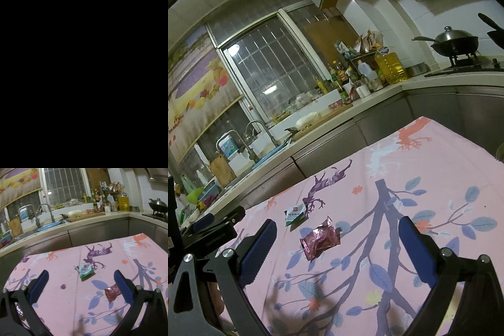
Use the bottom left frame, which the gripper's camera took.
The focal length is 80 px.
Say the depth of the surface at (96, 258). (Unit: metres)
0.407 m
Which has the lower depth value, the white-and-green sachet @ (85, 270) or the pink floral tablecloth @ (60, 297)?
the pink floral tablecloth
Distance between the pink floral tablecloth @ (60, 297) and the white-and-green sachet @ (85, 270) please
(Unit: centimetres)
15.1 cm
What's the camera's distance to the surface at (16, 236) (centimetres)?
80.1 cm
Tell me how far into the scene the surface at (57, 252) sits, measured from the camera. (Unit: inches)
20.7 in
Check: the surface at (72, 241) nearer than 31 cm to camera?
no
